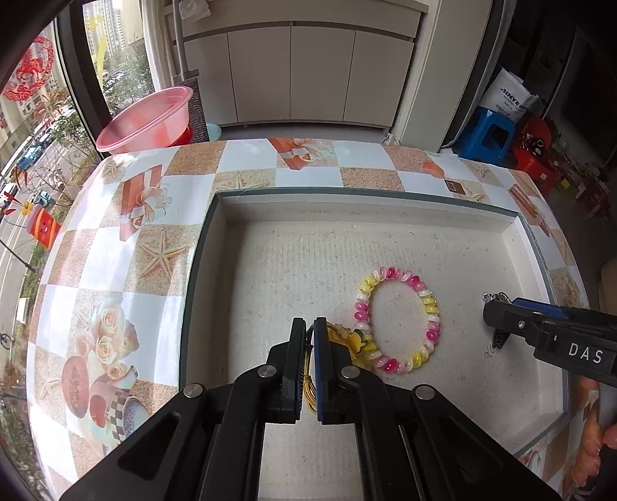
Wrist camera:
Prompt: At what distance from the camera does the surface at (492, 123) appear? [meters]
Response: Around 0.899 metres

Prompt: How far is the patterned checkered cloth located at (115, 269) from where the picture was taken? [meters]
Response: Around 0.154 metres

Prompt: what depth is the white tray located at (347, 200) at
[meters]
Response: Around 0.171 metres

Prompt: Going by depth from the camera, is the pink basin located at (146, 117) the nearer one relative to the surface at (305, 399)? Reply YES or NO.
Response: NO

